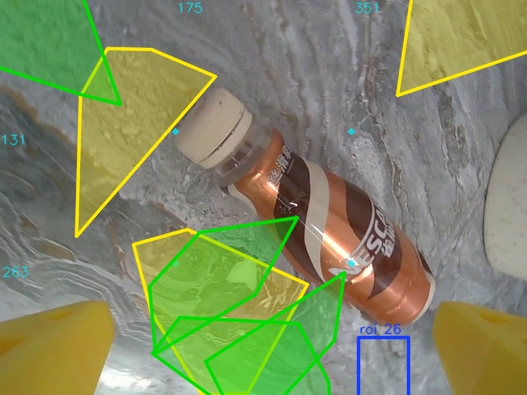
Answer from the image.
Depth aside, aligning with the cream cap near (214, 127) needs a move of 2.2 centimeters to the left and 4.3 centimeters up.
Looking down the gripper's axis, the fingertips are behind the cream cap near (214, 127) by 5.4 centimeters.
